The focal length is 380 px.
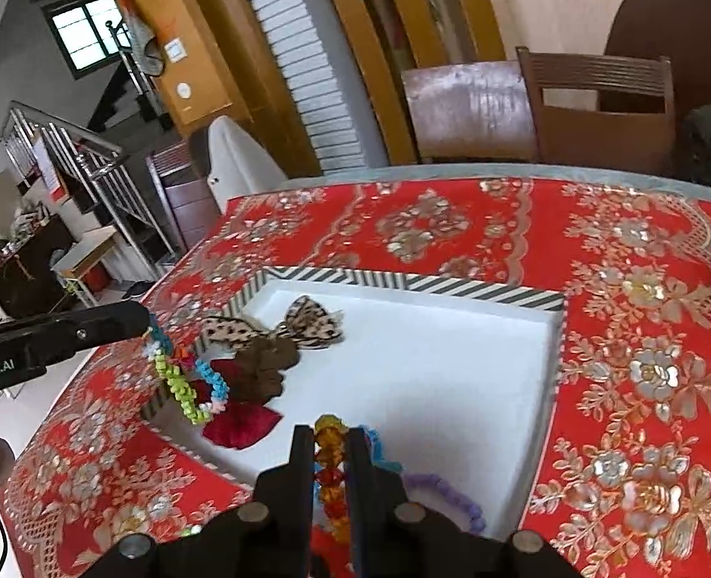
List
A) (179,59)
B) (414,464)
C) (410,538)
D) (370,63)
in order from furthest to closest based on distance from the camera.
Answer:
(179,59)
(370,63)
(414,464)
(410,538)

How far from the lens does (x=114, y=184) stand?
2.007 m

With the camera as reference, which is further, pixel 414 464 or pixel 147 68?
pixel 147 68

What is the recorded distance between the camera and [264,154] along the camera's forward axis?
1101mm

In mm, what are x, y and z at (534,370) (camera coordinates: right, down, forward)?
(142, 59, 272)

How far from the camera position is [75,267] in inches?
85.74

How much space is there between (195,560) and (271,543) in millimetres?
18

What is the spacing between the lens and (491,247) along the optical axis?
41.5cm

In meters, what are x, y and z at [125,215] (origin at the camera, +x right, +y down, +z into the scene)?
(-1.528, -0.546, 2.215)

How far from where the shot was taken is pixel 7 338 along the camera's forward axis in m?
0.095

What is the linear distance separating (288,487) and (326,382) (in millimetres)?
243

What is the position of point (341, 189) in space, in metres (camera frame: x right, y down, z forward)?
(-0.022, -0.171, 0.642)

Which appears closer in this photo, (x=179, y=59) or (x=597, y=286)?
(x=597, y=286)

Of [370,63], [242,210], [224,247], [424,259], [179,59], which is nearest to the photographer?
[424,259]

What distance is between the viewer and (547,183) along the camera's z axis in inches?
19.07

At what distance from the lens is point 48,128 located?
6.850ft

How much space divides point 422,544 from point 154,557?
0.178 feet

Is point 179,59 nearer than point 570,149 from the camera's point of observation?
No

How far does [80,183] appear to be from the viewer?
2414 mm

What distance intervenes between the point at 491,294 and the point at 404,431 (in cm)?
13.8

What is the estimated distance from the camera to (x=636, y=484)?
175 mm

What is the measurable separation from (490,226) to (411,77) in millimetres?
722

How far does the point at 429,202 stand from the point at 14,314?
11.382ft
